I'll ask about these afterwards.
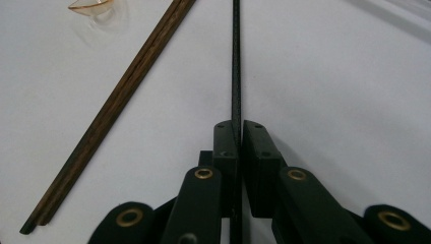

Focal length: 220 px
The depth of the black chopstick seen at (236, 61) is 0.129 m.
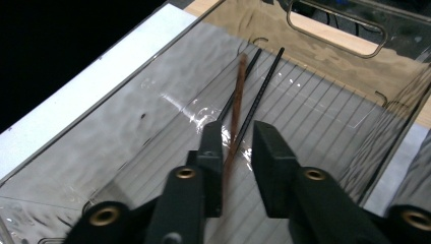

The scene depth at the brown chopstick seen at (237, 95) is 0.220 m.
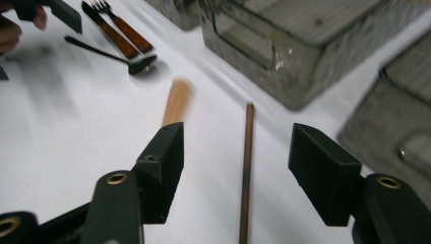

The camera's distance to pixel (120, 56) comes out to 0.288 m.
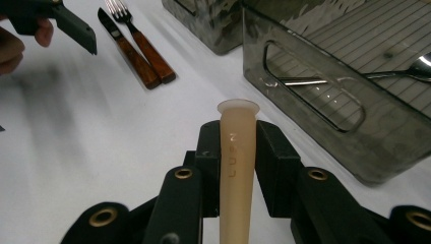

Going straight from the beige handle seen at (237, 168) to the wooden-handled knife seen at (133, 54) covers 0.221 m.
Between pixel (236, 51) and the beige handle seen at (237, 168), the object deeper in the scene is pixel (236, 51).
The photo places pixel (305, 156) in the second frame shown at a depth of 0.186 m.
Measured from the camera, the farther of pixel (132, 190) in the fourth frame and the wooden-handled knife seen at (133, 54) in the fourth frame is the wooden-handled knife seen at (133, 54) in the fourth frame.
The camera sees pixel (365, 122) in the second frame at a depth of 0.192 m.
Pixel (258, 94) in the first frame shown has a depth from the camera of 0.121 m.
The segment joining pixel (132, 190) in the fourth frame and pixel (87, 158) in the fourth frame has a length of 0.057 m.
